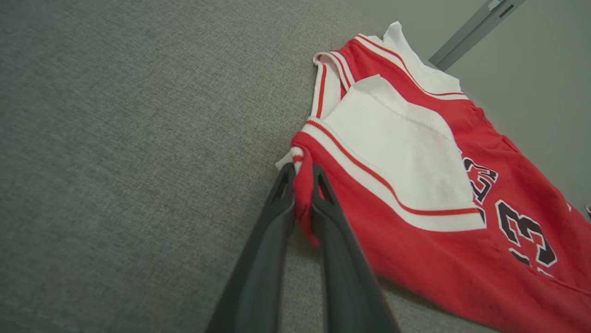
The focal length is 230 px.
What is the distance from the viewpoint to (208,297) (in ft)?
0.310

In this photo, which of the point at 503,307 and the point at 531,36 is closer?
the point at 503,307

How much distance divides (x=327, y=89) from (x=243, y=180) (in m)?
0.100

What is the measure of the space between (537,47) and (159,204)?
2.692 ft

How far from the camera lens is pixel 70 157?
9.1cm

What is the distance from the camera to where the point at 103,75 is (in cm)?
11.0

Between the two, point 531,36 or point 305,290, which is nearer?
point 305,290

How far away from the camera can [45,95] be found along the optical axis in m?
0.096

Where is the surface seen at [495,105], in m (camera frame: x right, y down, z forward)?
(0.588, -0.162, 0.640)

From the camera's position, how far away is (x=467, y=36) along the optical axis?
21.79 inches

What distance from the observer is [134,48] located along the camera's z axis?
12.3 cm

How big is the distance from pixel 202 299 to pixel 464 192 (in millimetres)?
185

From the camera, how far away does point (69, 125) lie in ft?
0.313

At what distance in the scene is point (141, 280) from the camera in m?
0.089

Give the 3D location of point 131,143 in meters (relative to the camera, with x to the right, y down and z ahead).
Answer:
(-0.076, -0.008, 0.103)

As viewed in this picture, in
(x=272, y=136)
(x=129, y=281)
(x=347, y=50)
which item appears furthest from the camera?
(x=347, y=50)

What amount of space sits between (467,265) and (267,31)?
222 mm

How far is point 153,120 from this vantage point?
4.35 inches

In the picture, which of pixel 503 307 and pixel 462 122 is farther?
pixel 462 122

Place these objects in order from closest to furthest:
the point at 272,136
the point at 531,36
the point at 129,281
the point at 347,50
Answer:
1. the point at 129,281
2. the point at 272,136
3. the point at 347,50
4. the point at 531,36

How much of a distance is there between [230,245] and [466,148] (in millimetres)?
227

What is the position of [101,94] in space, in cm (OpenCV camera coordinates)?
(-9.4, -3.2, 10.6)

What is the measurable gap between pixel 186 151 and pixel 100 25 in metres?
0.094
